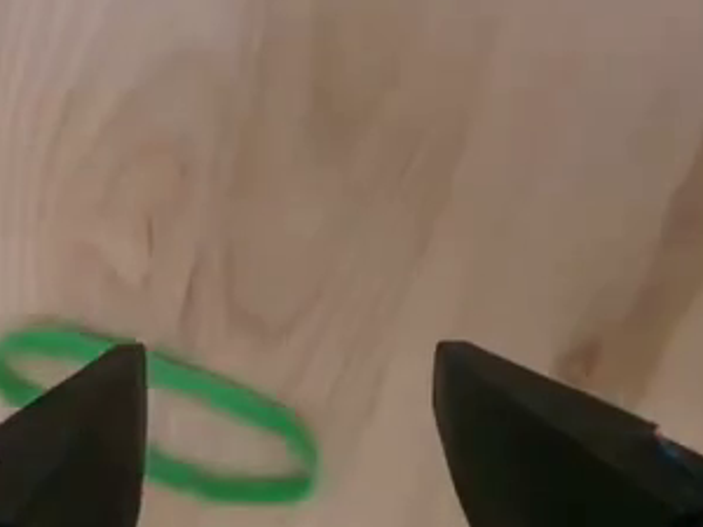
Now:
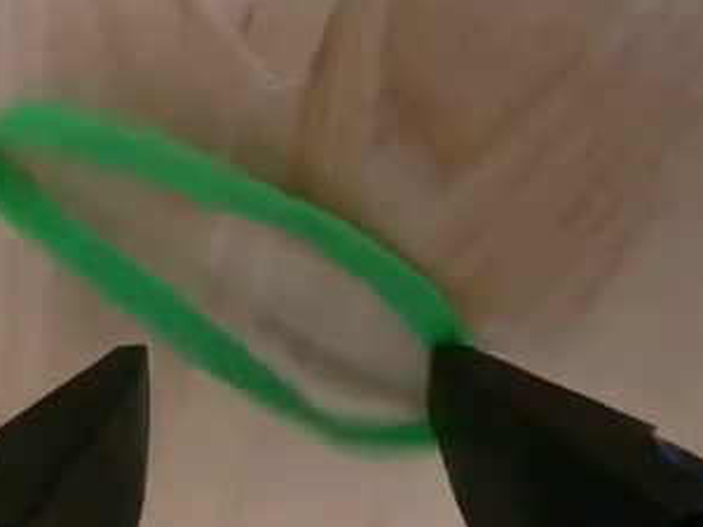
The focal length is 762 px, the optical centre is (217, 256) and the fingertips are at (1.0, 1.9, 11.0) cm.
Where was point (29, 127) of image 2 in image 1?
[26, 348]
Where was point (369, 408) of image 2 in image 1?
[255, 472]
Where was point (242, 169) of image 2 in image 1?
[156, 356]
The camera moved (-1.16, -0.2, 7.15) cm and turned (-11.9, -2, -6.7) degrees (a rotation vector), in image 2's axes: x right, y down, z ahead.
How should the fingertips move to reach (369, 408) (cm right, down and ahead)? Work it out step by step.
In image 1: (255, 472)
Lens distortion: small
Corrected for the turn = (255, 472) rotated by (11.9, 2, 6.7) degrees = (264, 313)
Shift in x = 264 − 369 = -105 px
Pixels from centre = 264 − 217 = 47 px
Depth = (focal length × move right − pixels from centre × move ahead) / shift = (762 × (-1.16) − 47 × 7.15) / (-105) = (-883.92 − 336.05) / (-105) = -1219.97 / (-105) = 11.6 cm
Right of the camera = (x − centre x) × depth / focal length = (369 − 217) × 11.6 / 762 = 2.3 cm
Down from the camera = (y − centre y) × depth / focal length = (408 − 256) × 11.6 / 762 = 2.3 cm
From the fingertips = (right, down, depth) − fingertips = (2.3, 2.3, 11.6) − (1.0, 1.9, 11.0) = (1.3, 0.4, 0.6) cm
If I closed now, would that point be between the fingertips? yes
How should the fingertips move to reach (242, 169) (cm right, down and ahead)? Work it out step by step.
In image 1: (156, 356)
Lens distortion: small
Corrected for the turn = (156, 356) rotated by (11.9, 2, 6.7) degrees = (181, 191)
Shift in x = 181 − 242 = -61 px
Pixels from centre = 181 − 217 = -36 px
Depth = (focal length × move right − pixels from centre × move ahead) / shift = (762 × (-1.16) − (-36) × 7.15) / (-61) = (-883.92 − (-257.4)) / (-61) = -626.52 / (-61) = 10.3 cm
Right of the camera = (x − centre x) × depth / focal length = (242 − 217) × 10.3 / 762 = 0.3 cm
Down from the camera = (y − centre y) × depth / focal length = (169 − 256) × 10.3 / 762 = -1.2 cm
From the fingertips = (right, down, depth) − fingertips = (0.3, -1.2, 10.3) − (1.0, 1.9, 11.0) = (-0.7, -3.1, -0.7) cm
If I closed now, would that point be between the fingertips? no
